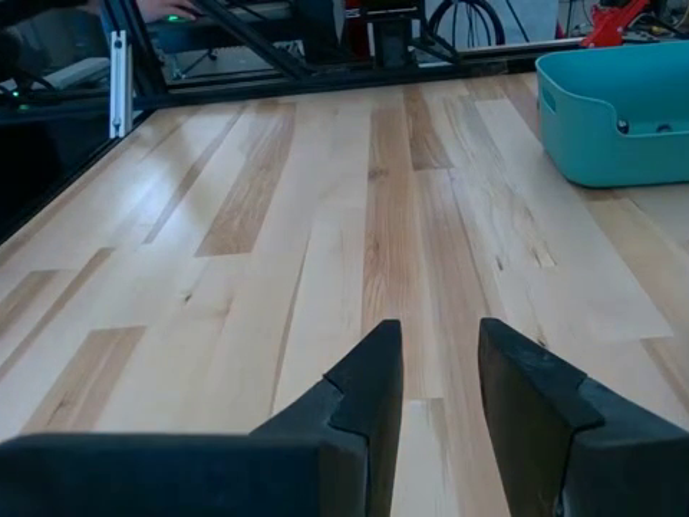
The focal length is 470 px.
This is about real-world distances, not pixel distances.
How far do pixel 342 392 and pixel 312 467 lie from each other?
3.3cm

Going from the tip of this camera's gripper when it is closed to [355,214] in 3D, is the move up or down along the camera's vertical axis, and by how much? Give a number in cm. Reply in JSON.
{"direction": "up", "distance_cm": 5.6}

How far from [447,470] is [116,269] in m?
0.291

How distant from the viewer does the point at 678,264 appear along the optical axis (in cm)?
27.8

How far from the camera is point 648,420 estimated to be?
5.7cm

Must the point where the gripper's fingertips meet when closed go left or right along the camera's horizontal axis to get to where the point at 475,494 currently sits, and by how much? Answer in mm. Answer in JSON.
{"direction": "right", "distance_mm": 33}

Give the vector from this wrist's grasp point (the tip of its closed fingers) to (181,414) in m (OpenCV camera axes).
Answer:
(-0.105, 0.061, 0.141)

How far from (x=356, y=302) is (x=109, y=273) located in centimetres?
19.9

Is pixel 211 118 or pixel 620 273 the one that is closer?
pixel 620 273

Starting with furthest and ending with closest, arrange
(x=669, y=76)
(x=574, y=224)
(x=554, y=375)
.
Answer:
1. (x=669, y=76)
2. (x=574, y=224)
3. (x=554, y=375)

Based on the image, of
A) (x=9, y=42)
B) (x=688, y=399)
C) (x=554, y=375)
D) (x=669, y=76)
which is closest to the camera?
(x=554, y=375)

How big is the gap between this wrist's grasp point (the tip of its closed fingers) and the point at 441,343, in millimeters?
157

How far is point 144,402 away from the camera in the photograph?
0.850 ft

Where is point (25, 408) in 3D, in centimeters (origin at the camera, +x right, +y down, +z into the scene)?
(-17.3, 8.2, 27.0)

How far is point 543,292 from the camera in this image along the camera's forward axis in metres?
0.280

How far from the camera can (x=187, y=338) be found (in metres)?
0.297

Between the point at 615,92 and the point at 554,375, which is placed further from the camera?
the point at 615,92

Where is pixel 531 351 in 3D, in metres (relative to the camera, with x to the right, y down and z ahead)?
(0.035, 0.017, 0.083)

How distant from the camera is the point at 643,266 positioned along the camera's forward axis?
0.927 ft

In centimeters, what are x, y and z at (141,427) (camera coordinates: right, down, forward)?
(-10.2, 8.6, 24.6)

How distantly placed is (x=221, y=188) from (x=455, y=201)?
0.748 ft

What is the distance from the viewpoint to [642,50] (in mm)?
423

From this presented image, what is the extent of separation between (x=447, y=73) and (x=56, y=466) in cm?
71.3

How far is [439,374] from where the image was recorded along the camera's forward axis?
242mm

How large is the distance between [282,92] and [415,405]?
0.582 m

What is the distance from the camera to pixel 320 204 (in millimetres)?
412

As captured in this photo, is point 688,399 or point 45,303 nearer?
point 688,399
